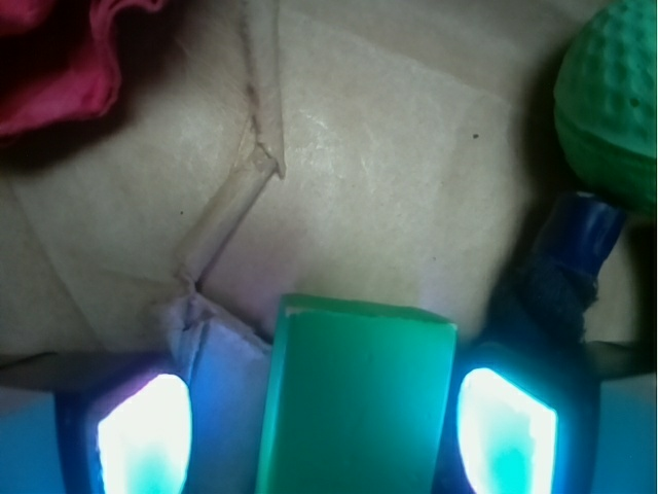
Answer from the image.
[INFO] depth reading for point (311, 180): 6.5 cm
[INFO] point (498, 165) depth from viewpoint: 7.2 cm
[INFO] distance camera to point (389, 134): 6.8 cm
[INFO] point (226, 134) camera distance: 6.3 cm
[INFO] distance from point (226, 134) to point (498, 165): 5.7 cm
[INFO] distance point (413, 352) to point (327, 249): 2.5 cm
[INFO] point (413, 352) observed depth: 6.0 cm
